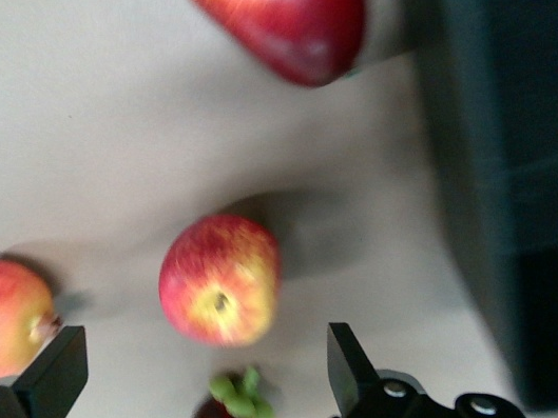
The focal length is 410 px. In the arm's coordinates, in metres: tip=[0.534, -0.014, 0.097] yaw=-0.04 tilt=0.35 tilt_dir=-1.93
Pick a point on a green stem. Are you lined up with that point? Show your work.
Green stem: at (234, 404)
Spot straight below the gripper: (226, 256)
Offset right in the image: about -0.002 m
Offset up in the image: about -0.145 m
Image right, in the arm's axes = (cos(yaw), sin(yaw)) = (cos(-0.04), sin(-0.04)) = (0.999, -0.040)
Image up, in the arm's axes = (-sin(yaw), cos(yaw)) = (0.040, 0.999)
Move = offset right * image right + offset up * image up = -0.002 * (0.999, -0.040) + (-0.145) * (0.040, 0.999) = (-0.008, -0.145) m
Target = tip + move = (0.534, -0.014) + (-0.008, -0.145) = (0.526, -0.159) m
Distance to move = sqrt((-0.008)^2 + (-0.145)^2) = 0.145 m
Lined up (within 0.02 m)? 0.145 >= 0.02, so no
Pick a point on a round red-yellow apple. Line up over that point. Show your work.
Round red-yellow apple: at (218, 279)
Spot straight below the gripper: (226, 256)
Offset right in the image: about -0.005 m
Offset up in the image: about -0.010 m
Image right, in the arm's axes = (cos(yaw), sin(yaw)) = (cos(-0.04), sin(-0.04)) = (0.999, -0.040)
Image up, in the arm's axes = (-sin(yaw), cos(yaw)) = (0.040, 0.999)
Move = offset right * image right + offset up * image up = -0.005 * (0.999, -0.040) + (-0.010) * (0.040, 0.999) = (-0.005, -0.010) m
Target = tip + move = (0.534, -0.014) + (-0.005, -0.010) = (0.529, -0.024) m
Distance to move = sqrt((-0.005)^2 + (-0.010)^2) = 0.011 m
Lined up before the move (within 0.02 m)? 0.011 < 0.02, so yes
